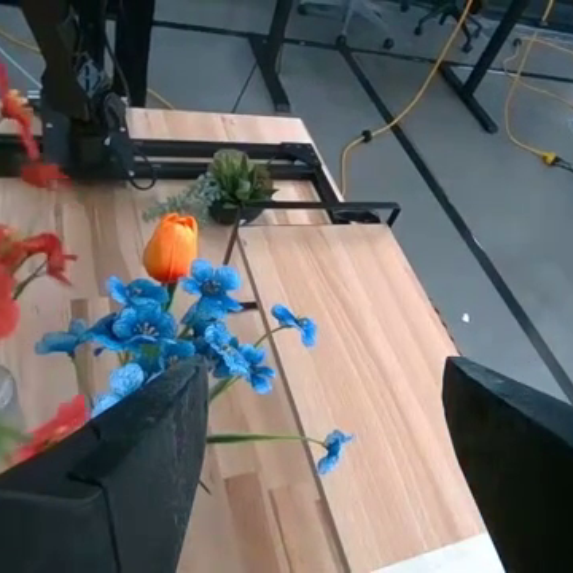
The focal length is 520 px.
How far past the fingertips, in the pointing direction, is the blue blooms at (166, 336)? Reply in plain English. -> The forward offset of the blue blooms at (166, 336) from the gripper's fingertips along the gripper's pointing direction is 15.4 centimeters.
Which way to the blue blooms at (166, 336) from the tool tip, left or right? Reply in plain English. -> For alignment with the blue blooms at (166, 336), the direction of travel is left.
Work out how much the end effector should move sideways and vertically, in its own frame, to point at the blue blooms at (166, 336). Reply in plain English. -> The sideways and vertical offset from the gripper's axis to the blue blooms at (166, 336) is 7.5 centimeters left and 6.7 centimeters down.
